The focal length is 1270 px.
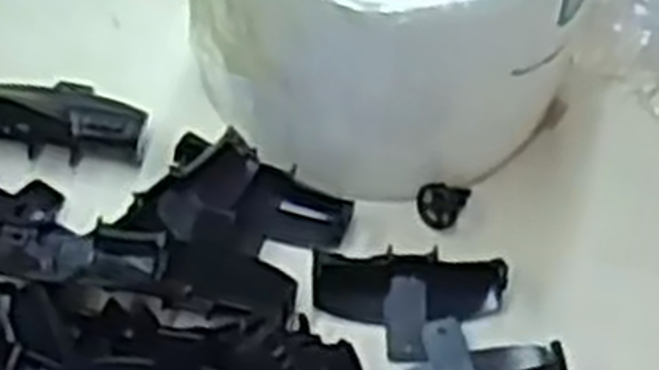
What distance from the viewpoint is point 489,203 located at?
0.294 metres

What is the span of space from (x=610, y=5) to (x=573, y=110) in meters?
0.029

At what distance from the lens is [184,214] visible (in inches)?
11.01

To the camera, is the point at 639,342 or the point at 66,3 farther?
the point at 66,3

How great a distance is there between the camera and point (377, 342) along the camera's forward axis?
27.6cm

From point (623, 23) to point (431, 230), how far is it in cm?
7.3

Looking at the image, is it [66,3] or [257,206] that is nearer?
[257,206]

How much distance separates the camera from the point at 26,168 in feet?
0.953

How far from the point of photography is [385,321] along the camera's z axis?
27.8cm

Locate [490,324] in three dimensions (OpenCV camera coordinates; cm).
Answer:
(3.5, 3.0, 27.9)

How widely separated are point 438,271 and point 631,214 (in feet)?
0.165

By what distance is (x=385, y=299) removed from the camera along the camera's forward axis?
11.06 inches

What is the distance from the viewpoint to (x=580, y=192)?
0.978 feet

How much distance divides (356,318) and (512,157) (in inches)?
2.20

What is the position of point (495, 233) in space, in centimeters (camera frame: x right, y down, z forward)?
(3.7, 1.1, 29.0)

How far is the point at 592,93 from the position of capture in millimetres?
308

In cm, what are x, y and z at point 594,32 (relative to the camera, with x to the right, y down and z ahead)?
(6.4, -3.7, 31.2)

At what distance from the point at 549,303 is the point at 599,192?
0.033 meters

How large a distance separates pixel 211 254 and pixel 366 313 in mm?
36

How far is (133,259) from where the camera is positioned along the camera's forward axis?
26.1 cm
